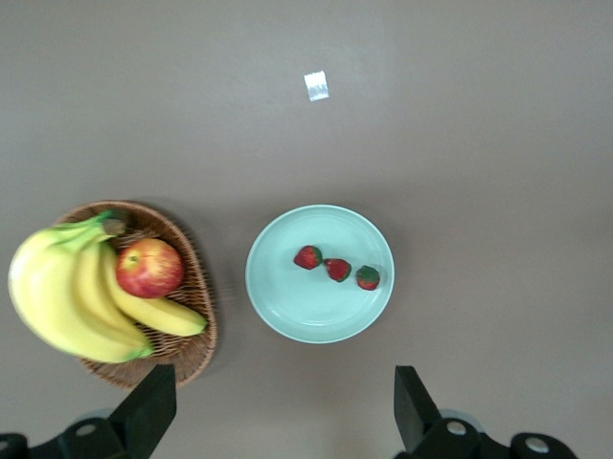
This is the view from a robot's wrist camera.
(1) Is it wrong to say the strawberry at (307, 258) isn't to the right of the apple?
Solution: Yes
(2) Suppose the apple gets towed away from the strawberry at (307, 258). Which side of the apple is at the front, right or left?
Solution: Left
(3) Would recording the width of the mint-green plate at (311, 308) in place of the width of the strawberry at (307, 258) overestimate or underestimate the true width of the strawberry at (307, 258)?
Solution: Overestimate
